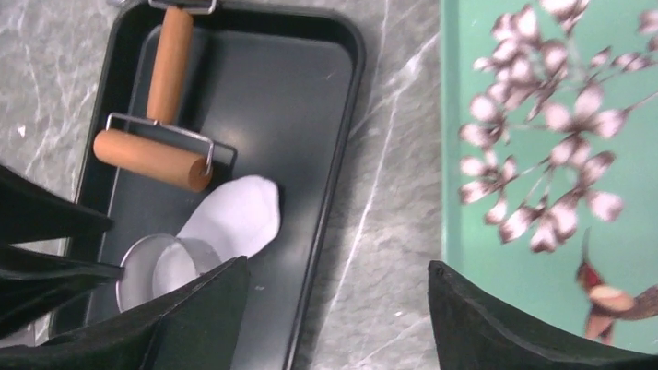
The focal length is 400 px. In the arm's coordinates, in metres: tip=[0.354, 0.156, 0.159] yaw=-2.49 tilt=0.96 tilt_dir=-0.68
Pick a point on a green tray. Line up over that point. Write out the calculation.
Green tray: at (627, 57)
Where the gripper would land: (411, 251)
Error right in the image ≈ 0.140 m
Error up in the image ≈ 0.124 m
Image right, in the arm's axes = (cos(yaw), sin(yaw)) = (cos(-2.49), sin(-2.49)) = (-0.795, -0.606)
Image up, in the arm's axes = (-sin(yaw), cos(yaw)) = (0.606, -0.795)
Move = error right * image right + error up * image up = 0.140 * (-0.795, -0.606) + 0.124 * (0.606, -0.795) = (-0.036, -0.183) m
Goal = tip + move = (0.354, 0.156) + (-0.036, -0.183) = (0.318, -0.027) m
Distance to move = sqrt((-0.036)^2 + (-0.183)^2) = 0.187 m
Lined up before moving (within 0.02 m)? 0.187 >= 0.02, so no
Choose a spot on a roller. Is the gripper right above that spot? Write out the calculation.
Roller: at (158, 161)
Where the gripper would land: (411, 251)
Error right in the image ≈ -0.201 m
Error up in the image ≈ 0.073 m
Image right, in the arm's axes = (cos(yaw), sin(yaw)) = (cos(-2.49), sin(-2.49)) = (-0.795, -0.606)
Image up, in the arm's axes = (-sin(yaw), cos(yaw)) = (0.606, -0.795)
Move = error right * image right + error up * image up = -0.201 * (-0.795, -0.606) + 0.073 * (0.606, -0.795) = (0.204, 0.064) m
Goal = tip + move = (0.354, 0.156) + (0.204, 0.064) = (0.558, 0.220) m
Distance to move = sqrt(0.204^2 + 0.064^2) = 0.214 m
Lined up (within 0.02 m)? 0.214 >= 0.02, so no
